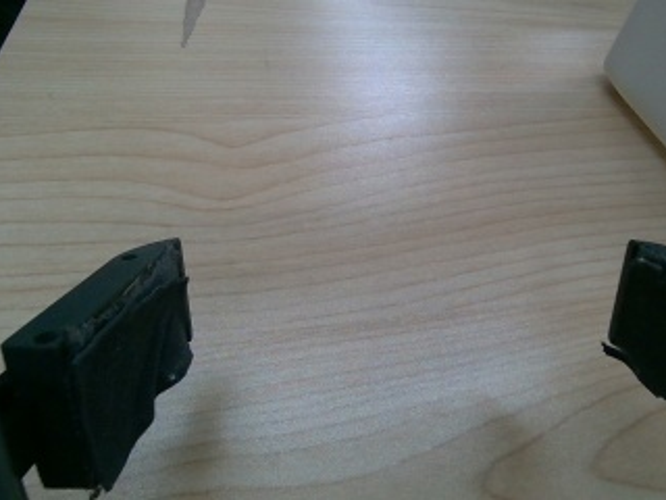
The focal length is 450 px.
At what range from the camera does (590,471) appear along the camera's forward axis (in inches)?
4.00

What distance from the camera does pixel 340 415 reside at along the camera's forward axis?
10.6 centimetres

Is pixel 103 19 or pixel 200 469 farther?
pixel 103 19

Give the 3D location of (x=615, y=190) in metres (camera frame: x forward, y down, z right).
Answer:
(0.160, -0.022, 0.103)

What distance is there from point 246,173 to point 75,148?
5.7 cm

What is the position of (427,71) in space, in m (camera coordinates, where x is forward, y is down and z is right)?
(0.196, -0.078, 0.042)

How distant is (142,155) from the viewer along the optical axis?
153 mm

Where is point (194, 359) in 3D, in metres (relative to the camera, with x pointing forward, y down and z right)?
(0.112, 0.027, -0.034)

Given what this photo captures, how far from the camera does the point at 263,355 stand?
0.114 meters

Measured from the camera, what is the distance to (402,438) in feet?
0.341

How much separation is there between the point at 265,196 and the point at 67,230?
2.25 inches

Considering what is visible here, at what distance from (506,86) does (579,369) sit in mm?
130

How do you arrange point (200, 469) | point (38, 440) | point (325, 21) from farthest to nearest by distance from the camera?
1. point (325, 21)
2. point (200, 469)
3. point (38, 440)

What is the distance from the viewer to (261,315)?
12.0 cm

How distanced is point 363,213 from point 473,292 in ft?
0.138

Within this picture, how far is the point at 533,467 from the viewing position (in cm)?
10.1

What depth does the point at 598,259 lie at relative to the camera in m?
0.140

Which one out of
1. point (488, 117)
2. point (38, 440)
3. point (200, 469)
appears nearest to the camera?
point (38, 440)

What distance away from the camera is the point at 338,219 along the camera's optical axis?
0.467 ft

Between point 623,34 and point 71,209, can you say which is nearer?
point 71,209

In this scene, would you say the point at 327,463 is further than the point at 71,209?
No

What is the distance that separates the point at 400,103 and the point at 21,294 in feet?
0.469

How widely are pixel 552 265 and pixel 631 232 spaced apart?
37 millimetres
